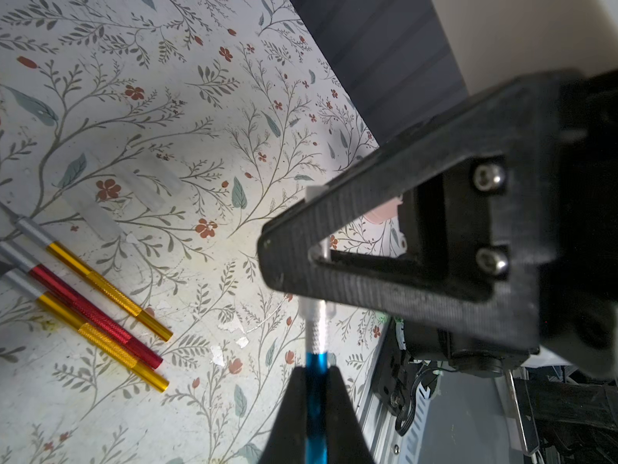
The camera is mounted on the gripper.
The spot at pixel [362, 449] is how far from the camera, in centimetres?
6.1 cm.
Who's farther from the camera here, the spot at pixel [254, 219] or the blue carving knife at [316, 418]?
The spot at pixel [254, 219].
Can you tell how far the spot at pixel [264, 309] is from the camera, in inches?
9.9 in.
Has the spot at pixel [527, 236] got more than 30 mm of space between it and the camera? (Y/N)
Y.
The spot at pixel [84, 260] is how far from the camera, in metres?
0.176 m.
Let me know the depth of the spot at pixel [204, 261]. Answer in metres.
0.226 m.
